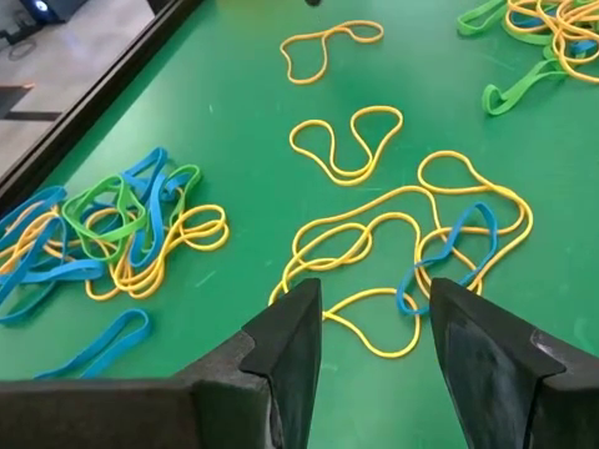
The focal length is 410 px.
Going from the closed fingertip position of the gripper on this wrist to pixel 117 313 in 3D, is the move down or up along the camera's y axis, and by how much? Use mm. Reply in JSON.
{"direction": "down", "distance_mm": 35}

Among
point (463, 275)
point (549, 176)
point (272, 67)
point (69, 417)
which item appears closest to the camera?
point (69, 417)

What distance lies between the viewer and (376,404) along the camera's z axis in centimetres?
18.3

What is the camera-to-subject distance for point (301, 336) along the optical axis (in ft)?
0.250

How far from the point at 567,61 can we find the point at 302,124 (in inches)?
7.74

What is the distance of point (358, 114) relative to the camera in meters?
0.305

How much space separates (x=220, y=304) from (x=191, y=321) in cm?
1.9

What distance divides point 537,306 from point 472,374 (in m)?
0.138

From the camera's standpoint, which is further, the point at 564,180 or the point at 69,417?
the point at 564,180

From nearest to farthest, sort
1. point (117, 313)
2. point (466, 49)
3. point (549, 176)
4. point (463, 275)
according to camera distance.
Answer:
point (463, 275) → point (549, 176) → point (117, 313) → point (466, 49)

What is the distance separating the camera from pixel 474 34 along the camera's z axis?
12.85 inches

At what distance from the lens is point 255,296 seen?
238 millimetres

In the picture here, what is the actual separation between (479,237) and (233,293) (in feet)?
0.476

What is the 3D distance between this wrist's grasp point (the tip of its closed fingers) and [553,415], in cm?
5.8

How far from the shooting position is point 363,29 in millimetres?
375

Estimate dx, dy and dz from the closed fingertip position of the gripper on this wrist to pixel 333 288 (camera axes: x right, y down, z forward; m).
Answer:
(-0.001, 0.016, 0.118)

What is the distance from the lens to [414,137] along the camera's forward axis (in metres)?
0.276

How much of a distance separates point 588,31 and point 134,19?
9.776 feet

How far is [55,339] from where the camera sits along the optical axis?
0.858 feet

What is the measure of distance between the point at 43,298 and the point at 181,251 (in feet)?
0.321

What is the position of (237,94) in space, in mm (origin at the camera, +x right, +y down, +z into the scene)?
(-54, -116, 367)

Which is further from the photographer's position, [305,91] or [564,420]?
[305,91]

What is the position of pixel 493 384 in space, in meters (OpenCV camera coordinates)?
(0.034, 0.028, 0.068)

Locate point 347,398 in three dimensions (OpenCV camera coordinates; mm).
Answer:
(23, 83, 189)

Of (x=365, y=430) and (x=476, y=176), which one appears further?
(x=476, y=176)

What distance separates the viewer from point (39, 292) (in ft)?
0.945

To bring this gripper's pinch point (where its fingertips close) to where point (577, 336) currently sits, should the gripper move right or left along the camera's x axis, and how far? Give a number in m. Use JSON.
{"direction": "right", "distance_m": 0.108}
